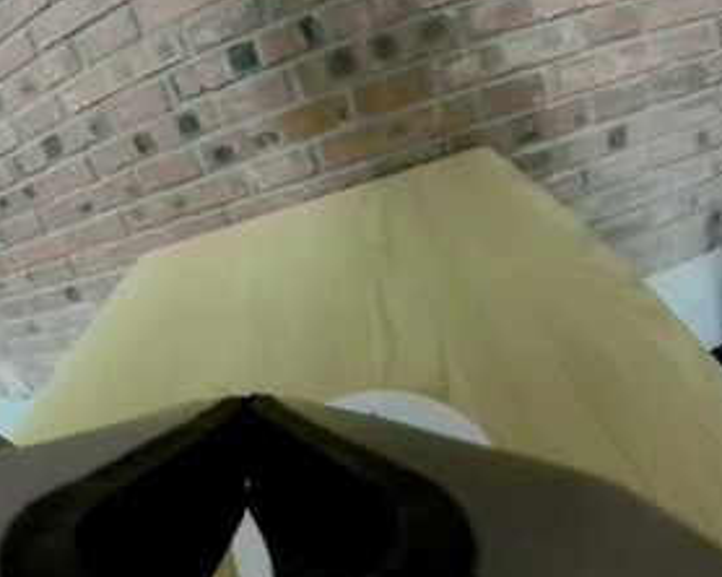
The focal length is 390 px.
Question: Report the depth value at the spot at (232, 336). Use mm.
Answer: Estimated at 387mm.

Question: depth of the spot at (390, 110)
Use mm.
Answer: It's roughly 542mm from the lens.

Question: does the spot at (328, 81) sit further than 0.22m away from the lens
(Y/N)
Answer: Y

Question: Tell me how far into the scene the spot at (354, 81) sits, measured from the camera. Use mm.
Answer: Approximately 511mm.

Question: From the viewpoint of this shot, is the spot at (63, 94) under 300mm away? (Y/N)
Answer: N

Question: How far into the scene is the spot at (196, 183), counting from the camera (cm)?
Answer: Estimated at 57.7cm.

